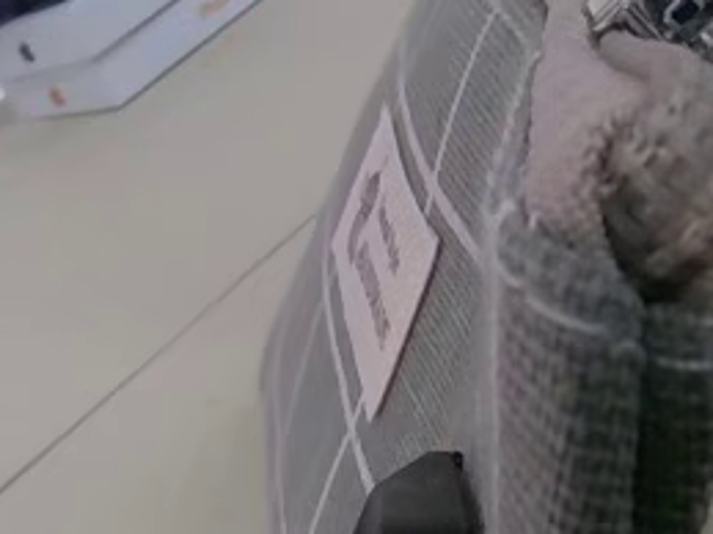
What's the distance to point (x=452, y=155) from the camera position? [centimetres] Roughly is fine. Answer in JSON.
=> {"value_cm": 14}
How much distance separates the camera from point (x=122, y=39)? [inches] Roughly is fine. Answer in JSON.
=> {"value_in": 22}
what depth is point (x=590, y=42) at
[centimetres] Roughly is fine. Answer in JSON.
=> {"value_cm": 8}
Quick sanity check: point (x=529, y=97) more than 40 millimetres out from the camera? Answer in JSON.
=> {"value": true}
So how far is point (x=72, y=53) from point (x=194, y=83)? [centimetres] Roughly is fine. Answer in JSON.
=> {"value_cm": 6}
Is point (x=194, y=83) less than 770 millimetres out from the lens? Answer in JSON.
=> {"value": true}
